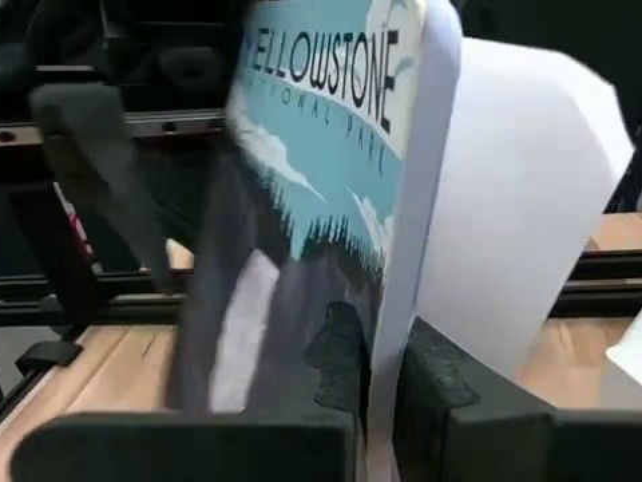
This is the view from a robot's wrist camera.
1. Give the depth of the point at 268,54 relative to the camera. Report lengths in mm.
151 mm
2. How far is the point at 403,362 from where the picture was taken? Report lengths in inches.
3.0 in
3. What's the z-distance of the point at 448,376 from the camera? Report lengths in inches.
2.6 in
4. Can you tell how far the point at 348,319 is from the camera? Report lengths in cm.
9.0 cm
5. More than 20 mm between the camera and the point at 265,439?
yes
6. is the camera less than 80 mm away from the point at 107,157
no
